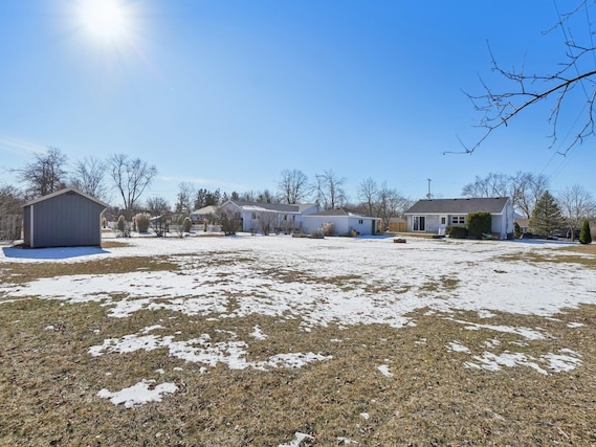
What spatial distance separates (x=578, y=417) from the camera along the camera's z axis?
2.65 metres

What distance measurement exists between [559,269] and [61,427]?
14185mm

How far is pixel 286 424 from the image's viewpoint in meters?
2.51

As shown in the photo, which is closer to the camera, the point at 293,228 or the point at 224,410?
the point at 224,410

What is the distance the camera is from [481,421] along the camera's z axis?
2.57 metres

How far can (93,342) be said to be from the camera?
4125 millimetres

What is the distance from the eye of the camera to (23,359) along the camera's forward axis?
3.58m

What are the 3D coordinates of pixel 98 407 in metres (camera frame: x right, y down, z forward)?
(-1.71, 1.59, 2.68)

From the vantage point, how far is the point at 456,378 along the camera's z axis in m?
3.33

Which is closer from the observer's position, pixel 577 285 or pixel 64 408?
pixel 64 408

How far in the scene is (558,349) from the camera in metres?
4.21

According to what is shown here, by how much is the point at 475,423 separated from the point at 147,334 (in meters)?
4.08

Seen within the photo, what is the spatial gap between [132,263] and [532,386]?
1155cm

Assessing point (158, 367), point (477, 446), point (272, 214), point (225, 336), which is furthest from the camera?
point (272, 214)

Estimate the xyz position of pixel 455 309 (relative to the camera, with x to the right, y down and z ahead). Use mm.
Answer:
(3090, 1694, 6118)

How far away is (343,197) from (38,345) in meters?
58.1

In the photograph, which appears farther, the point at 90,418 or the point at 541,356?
the point at 541,356

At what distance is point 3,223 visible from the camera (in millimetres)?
16294

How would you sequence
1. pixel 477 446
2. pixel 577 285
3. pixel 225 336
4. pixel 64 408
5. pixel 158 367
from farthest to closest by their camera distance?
pixel 577 285 > pixel 225 336 > pixel 158 367 > pixel 64 408 > pixel 477 446

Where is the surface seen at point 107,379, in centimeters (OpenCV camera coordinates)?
(-195, 160, 319)

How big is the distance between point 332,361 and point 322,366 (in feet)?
0.65

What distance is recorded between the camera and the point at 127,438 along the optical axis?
7.57ft

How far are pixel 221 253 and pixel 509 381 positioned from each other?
12.8 m
